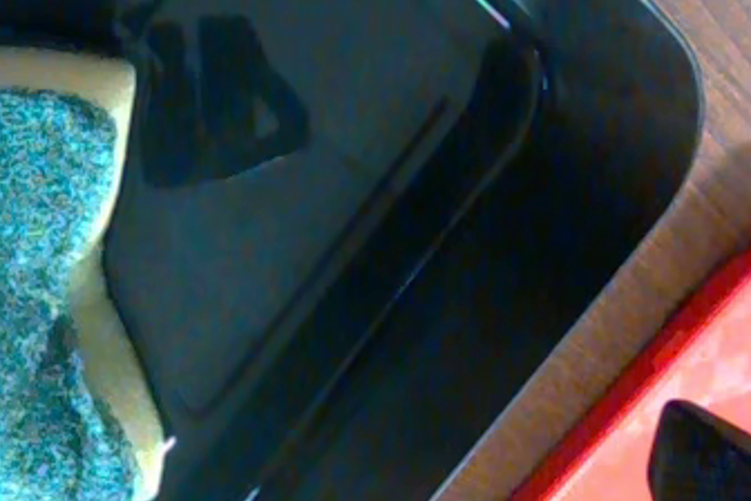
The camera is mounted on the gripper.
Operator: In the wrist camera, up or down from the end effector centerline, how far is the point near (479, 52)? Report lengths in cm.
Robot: Up by 2.8cm
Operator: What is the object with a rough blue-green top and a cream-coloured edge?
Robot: It looks like a scrubbing sponge.
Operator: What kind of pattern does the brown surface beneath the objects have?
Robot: It has a streaky wood-grain pattern.
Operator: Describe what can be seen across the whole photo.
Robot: A glossy black tray-like object fills most of the view, with a blue-green and cream sponge at the left. A red object lies at the lower right, with a dark rounded shape in front of it. Brown wood-look surface shows between the black and red objects.
